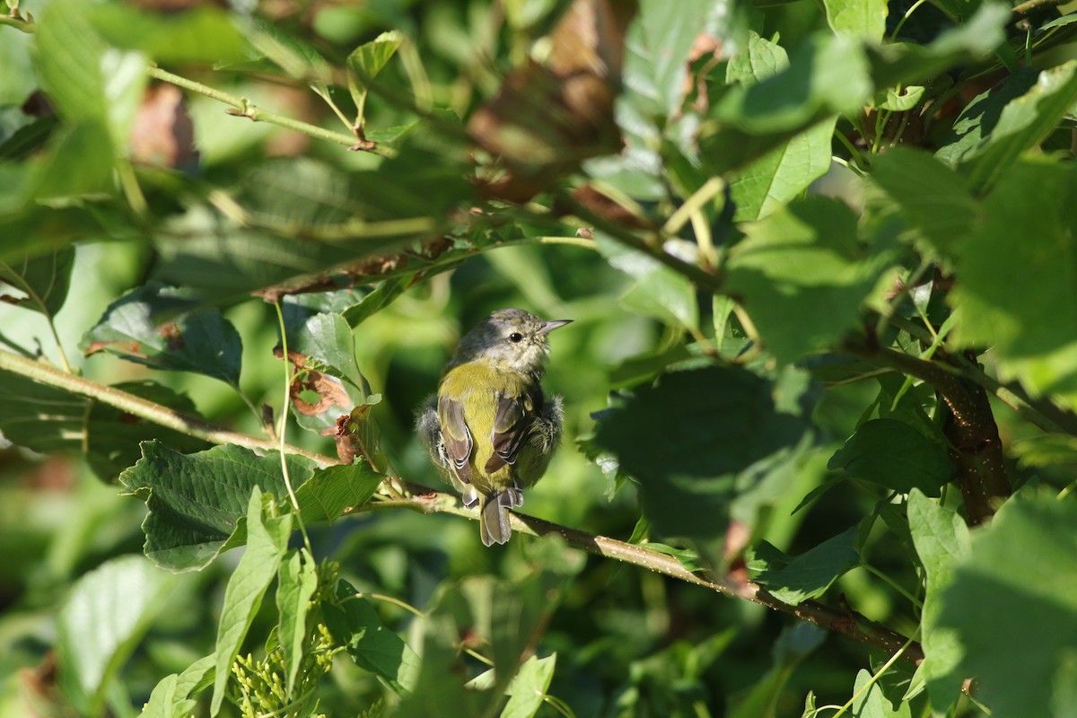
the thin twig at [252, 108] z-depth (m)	0.708
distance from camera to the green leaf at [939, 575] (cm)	58.8
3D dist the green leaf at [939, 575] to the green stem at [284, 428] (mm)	283
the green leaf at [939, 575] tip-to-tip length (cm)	7.8
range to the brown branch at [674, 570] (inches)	27.0
